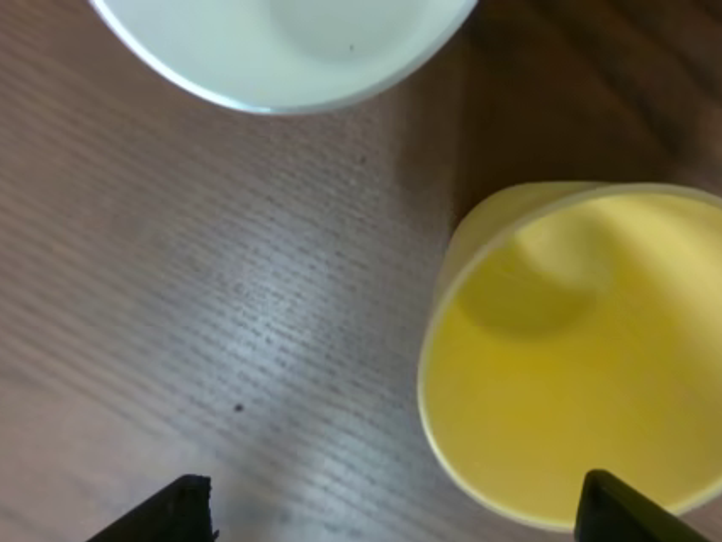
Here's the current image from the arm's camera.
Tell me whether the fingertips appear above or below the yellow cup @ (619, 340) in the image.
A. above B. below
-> B
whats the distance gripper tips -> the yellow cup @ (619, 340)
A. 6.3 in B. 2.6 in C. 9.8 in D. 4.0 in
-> D
